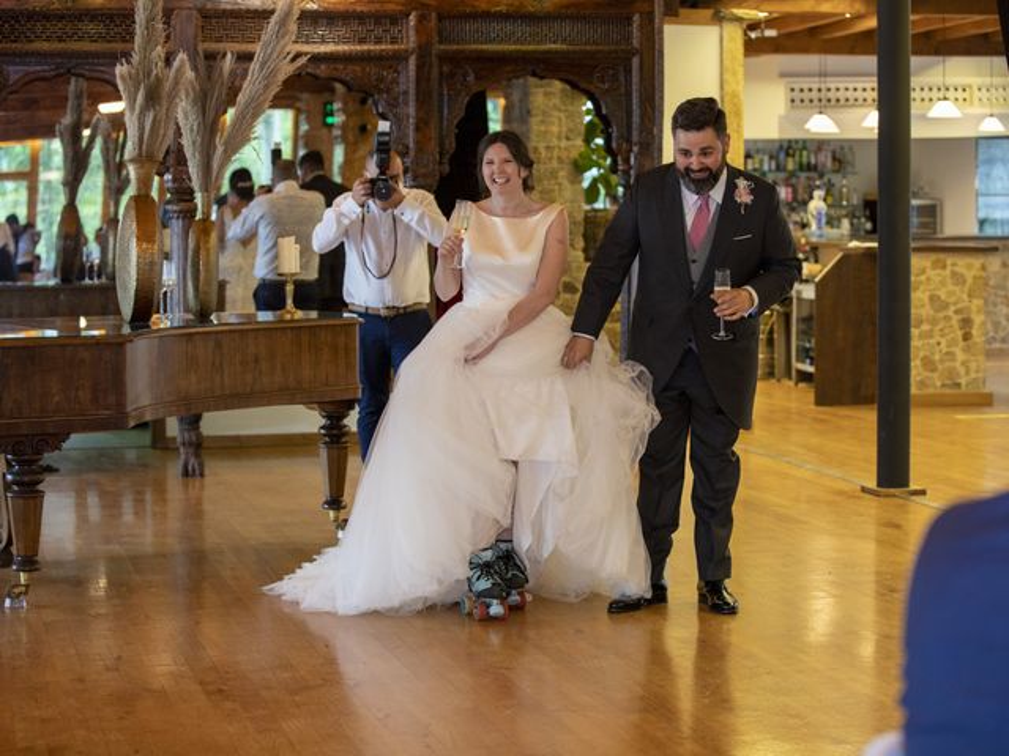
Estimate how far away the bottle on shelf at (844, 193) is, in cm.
1828.1
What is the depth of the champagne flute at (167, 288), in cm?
704.7
